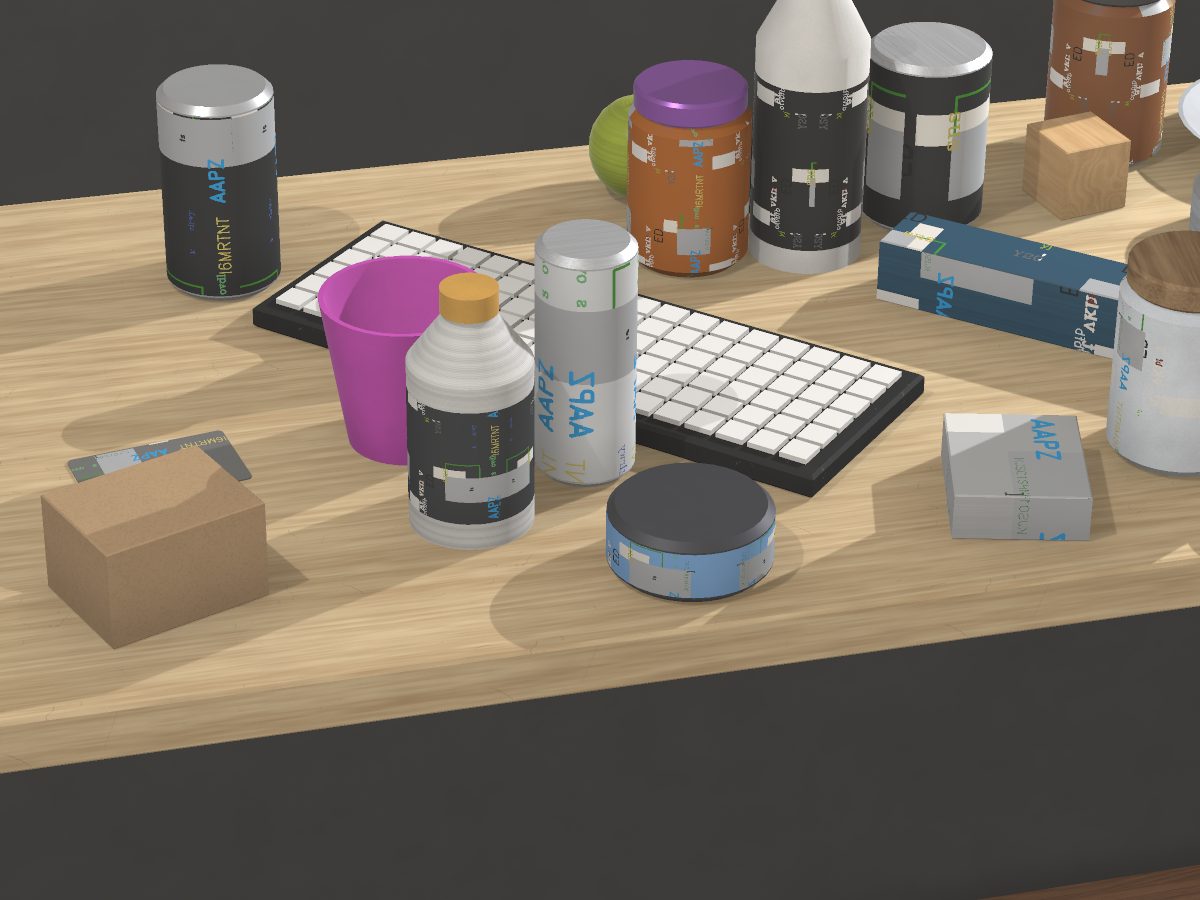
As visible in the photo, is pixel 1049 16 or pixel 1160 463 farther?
pixel 1049 16

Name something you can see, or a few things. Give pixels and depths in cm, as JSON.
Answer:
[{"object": "box", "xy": [1015, 477], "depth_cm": 177.1}, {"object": "bottle", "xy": [470, 422], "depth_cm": 171.8}]

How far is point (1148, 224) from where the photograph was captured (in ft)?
6.824

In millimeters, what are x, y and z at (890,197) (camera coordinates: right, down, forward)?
(173, -150, 2054)

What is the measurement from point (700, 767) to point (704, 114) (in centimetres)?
82.5

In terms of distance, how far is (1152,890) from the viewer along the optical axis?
2.813 m

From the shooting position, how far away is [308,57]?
228.2cm

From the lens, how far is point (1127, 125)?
2.124 meters

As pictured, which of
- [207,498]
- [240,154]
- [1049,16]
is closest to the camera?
[207,498]

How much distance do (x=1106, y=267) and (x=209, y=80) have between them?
20.36 inches

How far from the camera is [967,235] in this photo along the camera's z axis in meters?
1.980

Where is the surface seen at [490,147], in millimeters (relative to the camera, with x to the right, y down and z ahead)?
(-74, -206, 2350)

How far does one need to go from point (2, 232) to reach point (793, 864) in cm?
96.1

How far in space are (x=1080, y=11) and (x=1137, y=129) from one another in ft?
0.282

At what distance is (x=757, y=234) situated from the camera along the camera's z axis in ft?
6.650

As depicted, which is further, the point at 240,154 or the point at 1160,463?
the point at 240,154

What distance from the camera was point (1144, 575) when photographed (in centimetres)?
174.9

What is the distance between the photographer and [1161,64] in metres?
2.117
